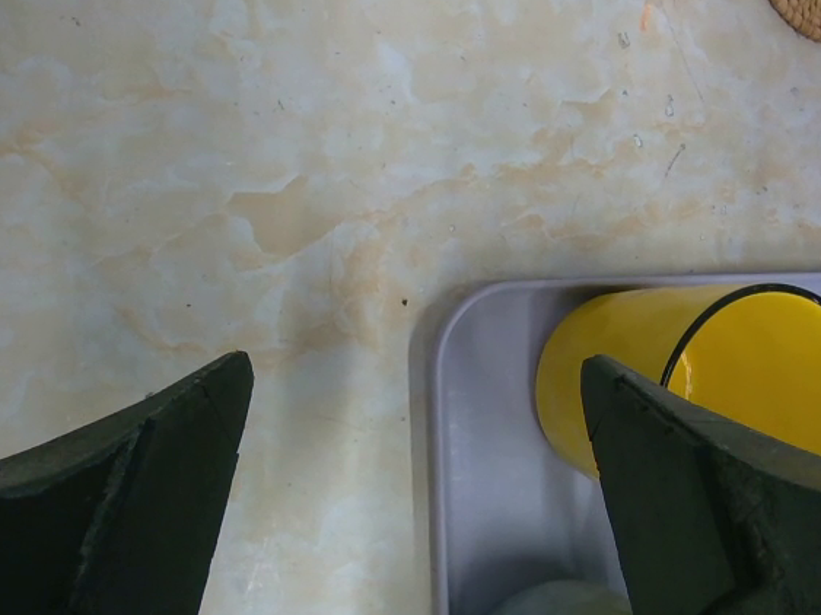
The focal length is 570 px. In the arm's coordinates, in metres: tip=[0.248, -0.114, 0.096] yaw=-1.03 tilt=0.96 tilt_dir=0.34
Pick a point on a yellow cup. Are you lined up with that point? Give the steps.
Yellow cup: at (712, 369)
Where the gripper would land if lowered vertically: (361, 357)
Offset right in the image ≈ 0.150 m
Offset up in the image ≈ -0.006 m
Image right, in the arm's axes = (cos(yaw), sin(yaw)) = (cos(-1.03), sin(-1.03)) = (0.515, -0.857)
Image up, in the arm's axes = (-sin(yaw), cos(yaw)) = (0.857, 0.515)
Move = offset right × image right + offset up × image up = 0.150 × (0.515, -0.857) + (-0.006) × (0.857, 0.515) = (0.072, -0.132) m
Goal = tip + move = (0.248, -0.114) + (0.072, -0.132) = (0.320, -0.246) m
Length of the move = √(0.072² + (-0.132)²) = 0.150 m
Lined up (within 0.02 m)? 0.150 ≥ 0.02, so no
